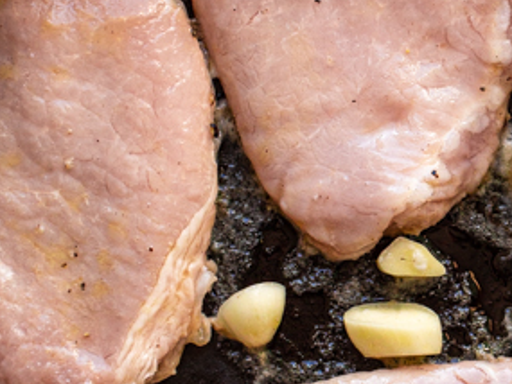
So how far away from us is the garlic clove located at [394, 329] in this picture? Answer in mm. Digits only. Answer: 381
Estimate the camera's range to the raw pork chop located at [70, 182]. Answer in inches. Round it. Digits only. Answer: 15
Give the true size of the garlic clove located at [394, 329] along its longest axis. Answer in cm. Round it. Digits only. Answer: 3
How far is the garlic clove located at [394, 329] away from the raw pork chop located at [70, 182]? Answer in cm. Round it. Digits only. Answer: 10
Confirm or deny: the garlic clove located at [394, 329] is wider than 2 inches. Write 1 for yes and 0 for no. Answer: 0
